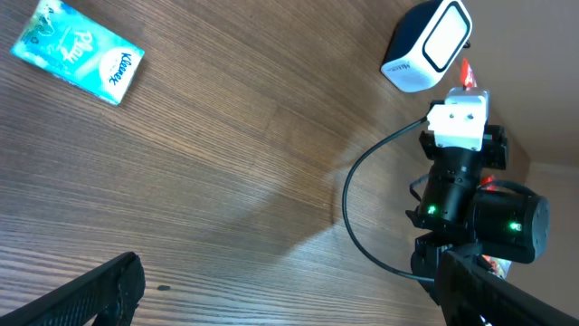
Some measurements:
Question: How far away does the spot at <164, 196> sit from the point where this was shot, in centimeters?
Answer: Around 30.1 cm.

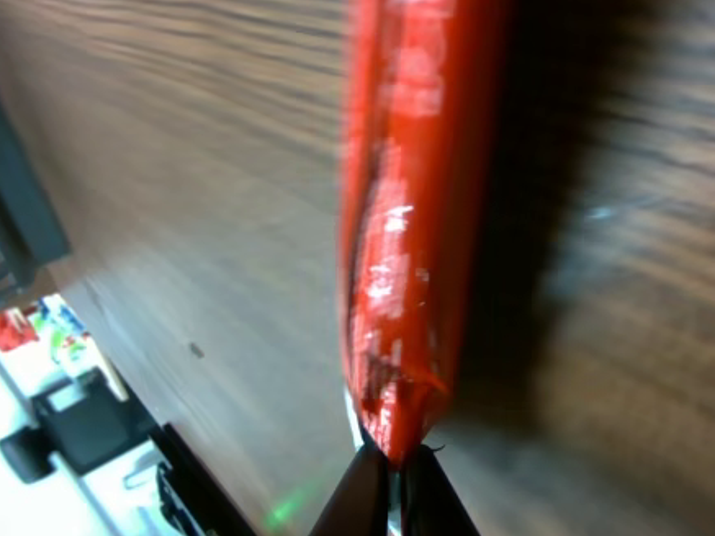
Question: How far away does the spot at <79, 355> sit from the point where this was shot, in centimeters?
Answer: Around 207.9 cm.

